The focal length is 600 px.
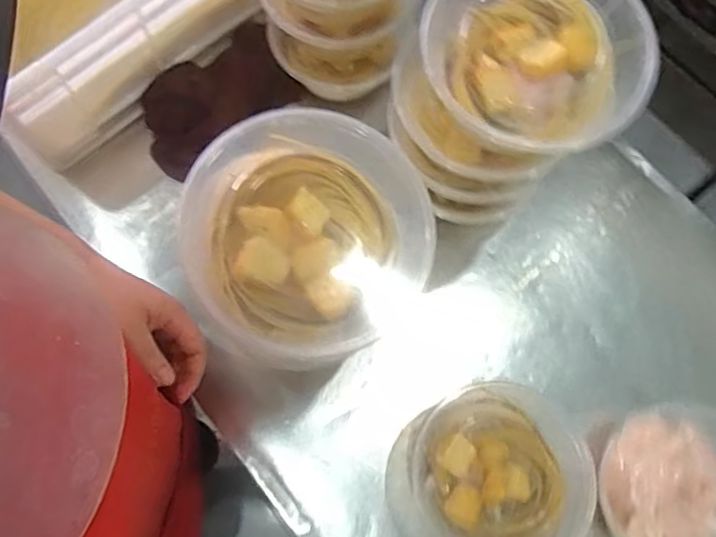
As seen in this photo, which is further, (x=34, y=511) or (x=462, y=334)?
(x=462, y=334)

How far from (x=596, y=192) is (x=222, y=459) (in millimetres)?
997

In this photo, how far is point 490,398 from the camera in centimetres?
61.3

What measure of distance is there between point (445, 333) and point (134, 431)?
37.7 cm

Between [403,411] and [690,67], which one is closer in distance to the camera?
[403,411]

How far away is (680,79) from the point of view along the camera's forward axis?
1678 millimetres

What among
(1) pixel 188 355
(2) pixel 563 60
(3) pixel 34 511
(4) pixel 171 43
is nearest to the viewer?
(3) pixel 34 511

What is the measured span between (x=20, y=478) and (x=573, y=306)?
65.2 cm

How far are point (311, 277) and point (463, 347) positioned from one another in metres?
0.322

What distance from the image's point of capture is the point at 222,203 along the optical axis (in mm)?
412

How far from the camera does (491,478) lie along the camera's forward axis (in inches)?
23.51

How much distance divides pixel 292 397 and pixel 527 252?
1.054 ft

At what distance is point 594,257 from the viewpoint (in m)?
0.731

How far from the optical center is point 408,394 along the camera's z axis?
0.702 m

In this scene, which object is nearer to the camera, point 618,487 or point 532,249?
point 618,487

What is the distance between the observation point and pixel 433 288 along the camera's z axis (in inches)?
28.62

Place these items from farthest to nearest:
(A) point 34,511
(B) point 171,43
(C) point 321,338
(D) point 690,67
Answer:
(D) point 690,67, (B) point 171,43, (C) point 321,338, (A) point 34,511

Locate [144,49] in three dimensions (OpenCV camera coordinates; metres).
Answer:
(-0.237, -0.243, 0.648)

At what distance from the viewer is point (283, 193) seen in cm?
42.9

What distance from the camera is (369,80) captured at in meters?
0.709

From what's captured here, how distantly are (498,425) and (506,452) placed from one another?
0.026 metres

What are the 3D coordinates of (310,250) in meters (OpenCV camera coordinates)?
(-0.034, -0.013, 0.426)

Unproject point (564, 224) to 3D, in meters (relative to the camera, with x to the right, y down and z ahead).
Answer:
(0.246, -0.053, 0.732)
